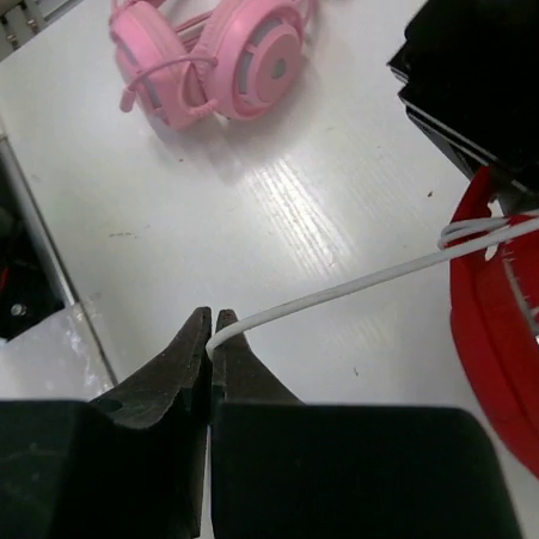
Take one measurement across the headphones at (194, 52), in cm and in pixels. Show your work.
Physical span ~ 14.8 cm
Endpoints: (116, 52), (301, 52)
Span in the image = 301 - 116 = 185 px
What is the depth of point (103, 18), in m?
0.495
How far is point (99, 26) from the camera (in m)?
0.494
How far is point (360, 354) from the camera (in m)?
0.360
